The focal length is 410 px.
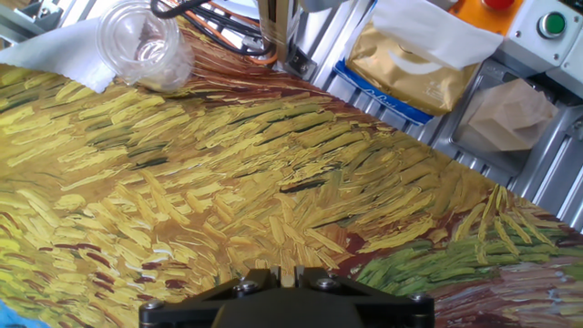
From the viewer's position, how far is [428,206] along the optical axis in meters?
0.548

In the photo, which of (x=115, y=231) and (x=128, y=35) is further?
(x=115, y=231)

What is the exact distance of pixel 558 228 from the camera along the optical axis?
0.555 meters

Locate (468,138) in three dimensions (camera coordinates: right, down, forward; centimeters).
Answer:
(22.6, -2.9, 53.6)

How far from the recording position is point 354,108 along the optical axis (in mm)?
546

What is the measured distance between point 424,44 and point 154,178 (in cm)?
36.4

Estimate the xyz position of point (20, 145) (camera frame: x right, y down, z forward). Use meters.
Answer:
(-0.348, -0.019, 0.524)

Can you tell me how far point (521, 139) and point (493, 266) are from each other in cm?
18.0

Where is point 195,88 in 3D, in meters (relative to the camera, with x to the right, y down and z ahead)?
(-0.128, -0.093, 0.533)

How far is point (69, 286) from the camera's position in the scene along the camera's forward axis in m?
0.524

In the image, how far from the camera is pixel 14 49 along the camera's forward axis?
48.8cm

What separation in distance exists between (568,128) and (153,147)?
1.819ft

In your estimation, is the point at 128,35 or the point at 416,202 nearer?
the point at 128,35

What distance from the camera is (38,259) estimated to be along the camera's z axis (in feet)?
1.716

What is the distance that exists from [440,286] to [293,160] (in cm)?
25.5

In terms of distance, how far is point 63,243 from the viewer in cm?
52.5

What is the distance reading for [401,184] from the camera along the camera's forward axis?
54.6 centimetres

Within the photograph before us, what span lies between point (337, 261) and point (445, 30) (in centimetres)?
30.7

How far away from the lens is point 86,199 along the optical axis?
52.7 centimetres

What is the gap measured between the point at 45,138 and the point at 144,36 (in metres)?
0.182
